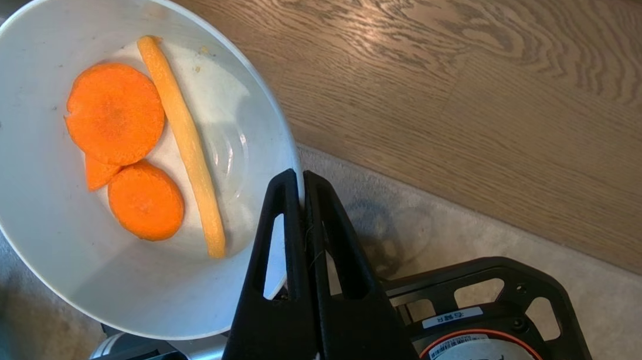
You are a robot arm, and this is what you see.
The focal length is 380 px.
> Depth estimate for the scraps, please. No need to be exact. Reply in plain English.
Close to 15 centimetres.
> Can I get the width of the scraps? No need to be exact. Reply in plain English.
4 centimetres, roughly.
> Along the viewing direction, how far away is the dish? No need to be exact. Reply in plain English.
15 centimetres, roughly.
